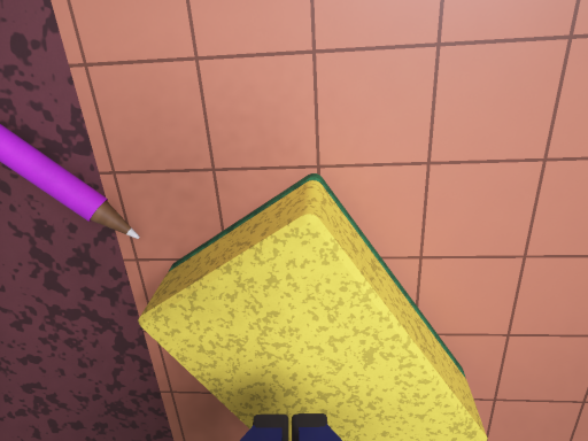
Operator: Less than 10 inches from the camera: is that where the spot at [474, 133] is? (Y/N)
Robot: Y
Operator: How far away from the viewer does the sponge @ [310, 326] sit?
Robot: 5.4 inches.
Operator: Give me the depth of the spot at [226, 148].
Robot: It's about 5.9 inches away.
Operator: Is the spot at [157, 211] less than 4 inches from the camera? (Y/N)
Robot: N
Operator: How far away from the viewer does the spot at [175, 332] sit?
Robot: Approximately 5.6 inches.
Operator: Estimate depth: the spot at [115, 149].
Robot: Depth: 6.1 inches.
Operator: Determine whether the spot at [555, 171] is located at a distance greater than 12 inches from the camera. (Y/N)
Robot: N
Operator: Say the depth of the spot at [552, 30].
Robot: Roughly 5.0 inches.
